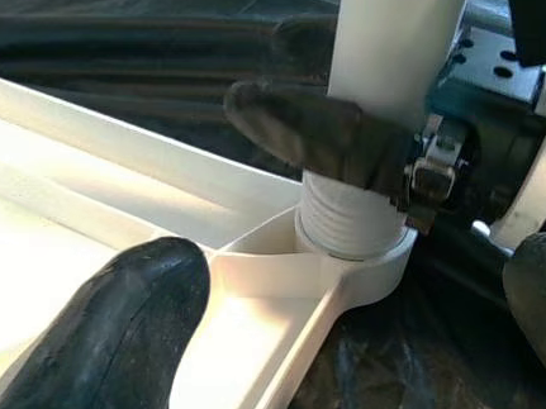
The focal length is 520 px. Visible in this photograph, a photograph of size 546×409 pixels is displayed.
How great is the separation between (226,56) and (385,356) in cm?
27.2

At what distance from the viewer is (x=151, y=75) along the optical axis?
1.272 feet

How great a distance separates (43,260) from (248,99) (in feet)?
0.457

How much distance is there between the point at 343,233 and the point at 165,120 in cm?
17.3

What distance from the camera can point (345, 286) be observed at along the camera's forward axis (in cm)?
22.2

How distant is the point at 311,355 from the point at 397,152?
94 millimetres

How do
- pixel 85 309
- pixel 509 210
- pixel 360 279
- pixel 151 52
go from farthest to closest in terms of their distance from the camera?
pixel 151 52 → pixel 360 279 → pixel 509 210 → pixel 85 309

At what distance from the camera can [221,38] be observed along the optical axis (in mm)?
426

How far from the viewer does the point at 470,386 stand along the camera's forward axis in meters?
0.200

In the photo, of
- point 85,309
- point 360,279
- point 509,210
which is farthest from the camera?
point 360,279

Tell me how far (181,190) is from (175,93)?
0.109 m

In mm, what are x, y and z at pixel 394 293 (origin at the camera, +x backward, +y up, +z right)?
(-237, -42, 57)

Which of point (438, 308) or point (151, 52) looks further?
point (151, 52)

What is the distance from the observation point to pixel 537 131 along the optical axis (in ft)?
0.449

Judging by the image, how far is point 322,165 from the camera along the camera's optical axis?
6.89 inches

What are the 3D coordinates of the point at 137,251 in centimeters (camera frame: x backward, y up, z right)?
(-8.3, -0.7, -2.1)

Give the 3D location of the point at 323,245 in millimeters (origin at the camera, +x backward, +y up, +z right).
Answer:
(-220, -17, 22)

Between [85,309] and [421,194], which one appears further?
[421,194]

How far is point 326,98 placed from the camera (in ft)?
0.561

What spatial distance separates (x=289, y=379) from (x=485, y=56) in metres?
0.131

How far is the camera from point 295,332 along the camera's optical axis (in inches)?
8.53

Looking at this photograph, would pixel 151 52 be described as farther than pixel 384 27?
Yes

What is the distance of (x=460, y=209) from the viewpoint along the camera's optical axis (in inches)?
6.18
